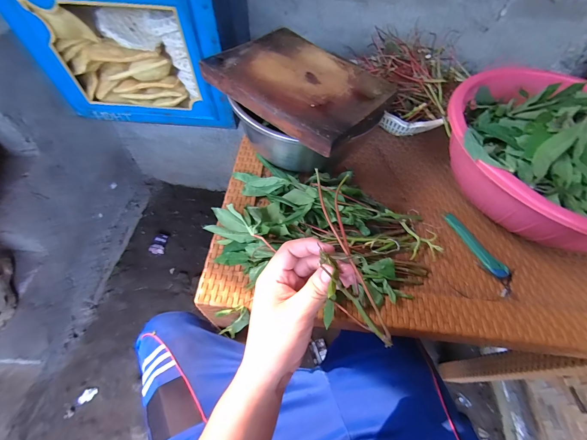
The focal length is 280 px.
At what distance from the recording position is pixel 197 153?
4.105 ft

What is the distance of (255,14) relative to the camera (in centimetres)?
79.0

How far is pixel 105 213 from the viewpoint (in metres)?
1.151

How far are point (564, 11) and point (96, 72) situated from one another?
4.046 ft

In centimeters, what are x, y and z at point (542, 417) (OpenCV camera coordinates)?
(75.0, 59.7, 83.6)

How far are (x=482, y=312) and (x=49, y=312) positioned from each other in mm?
1229

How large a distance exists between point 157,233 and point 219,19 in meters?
1.010

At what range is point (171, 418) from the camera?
0.438 metres

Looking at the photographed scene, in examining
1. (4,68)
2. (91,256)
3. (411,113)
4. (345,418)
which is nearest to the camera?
(345,418)

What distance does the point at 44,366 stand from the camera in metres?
0.920

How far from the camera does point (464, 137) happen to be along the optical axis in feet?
1.496

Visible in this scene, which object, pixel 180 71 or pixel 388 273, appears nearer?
pixel 388 273

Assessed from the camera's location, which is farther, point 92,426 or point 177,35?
point 92,426

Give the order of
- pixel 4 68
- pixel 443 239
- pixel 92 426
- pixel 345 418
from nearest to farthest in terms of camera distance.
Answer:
pixel 345 418
pixel 443 239
pixel 4 68
pixel 92 426

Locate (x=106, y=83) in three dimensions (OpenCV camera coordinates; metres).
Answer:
(-0.463, -0.337, 0.686)

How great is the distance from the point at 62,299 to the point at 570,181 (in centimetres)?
138.8

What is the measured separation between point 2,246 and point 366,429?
1166 mm

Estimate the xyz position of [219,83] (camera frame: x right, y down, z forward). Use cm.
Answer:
(-13.4, -24.6, 50.1)

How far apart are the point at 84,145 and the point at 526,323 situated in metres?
1.362

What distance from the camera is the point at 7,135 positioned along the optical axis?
0.772m

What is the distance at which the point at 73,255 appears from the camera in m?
1.007

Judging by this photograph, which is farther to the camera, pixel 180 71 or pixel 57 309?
pixel 57 309

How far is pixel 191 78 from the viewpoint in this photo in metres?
0.644
